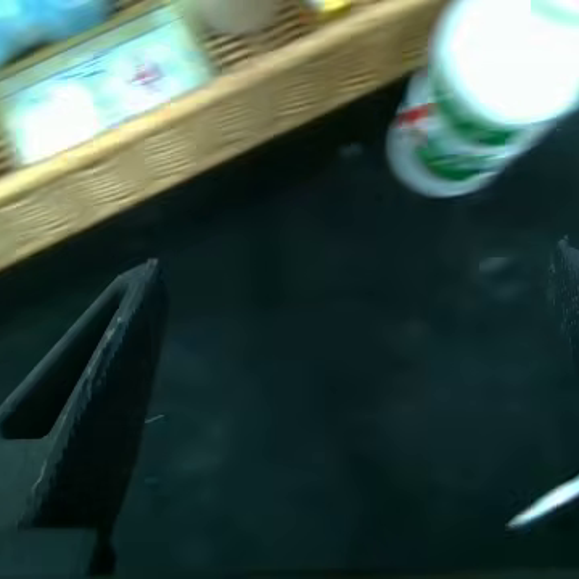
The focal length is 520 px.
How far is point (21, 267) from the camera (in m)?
0.244
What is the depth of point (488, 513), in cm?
24.1
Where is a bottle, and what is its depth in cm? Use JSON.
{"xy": [520, 55], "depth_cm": 15.7}
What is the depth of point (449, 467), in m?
0.242
